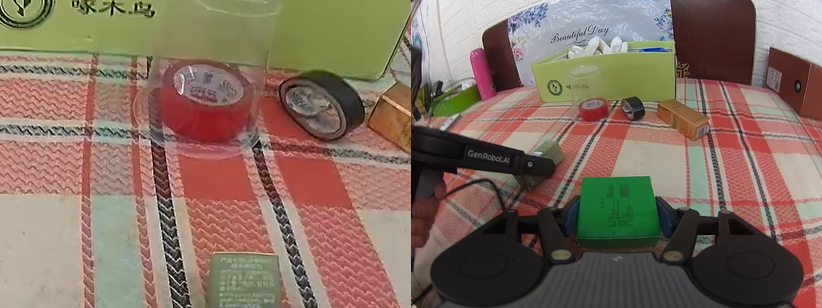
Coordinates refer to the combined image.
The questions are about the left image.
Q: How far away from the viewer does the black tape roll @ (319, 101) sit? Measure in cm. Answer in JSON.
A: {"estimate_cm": 26.8}
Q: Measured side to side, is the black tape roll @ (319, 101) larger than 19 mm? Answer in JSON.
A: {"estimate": true}
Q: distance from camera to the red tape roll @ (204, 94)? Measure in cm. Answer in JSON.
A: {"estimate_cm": 23.7}
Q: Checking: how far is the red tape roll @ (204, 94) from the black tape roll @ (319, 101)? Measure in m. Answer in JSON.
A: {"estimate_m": 0.066}
